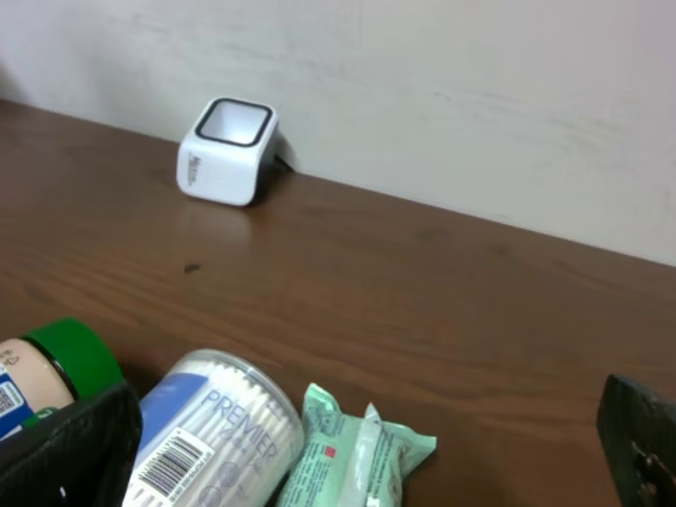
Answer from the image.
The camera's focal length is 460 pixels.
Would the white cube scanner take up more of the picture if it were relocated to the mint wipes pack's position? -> yes
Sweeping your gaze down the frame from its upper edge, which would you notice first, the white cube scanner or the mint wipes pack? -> the white cube scanner
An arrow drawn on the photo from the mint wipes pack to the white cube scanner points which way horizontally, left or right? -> left
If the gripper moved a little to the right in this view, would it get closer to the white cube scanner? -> no
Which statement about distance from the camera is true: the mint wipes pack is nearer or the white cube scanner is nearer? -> the mint wipes pack is nearer
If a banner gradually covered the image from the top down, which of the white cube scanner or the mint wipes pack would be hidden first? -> the white cube scanner
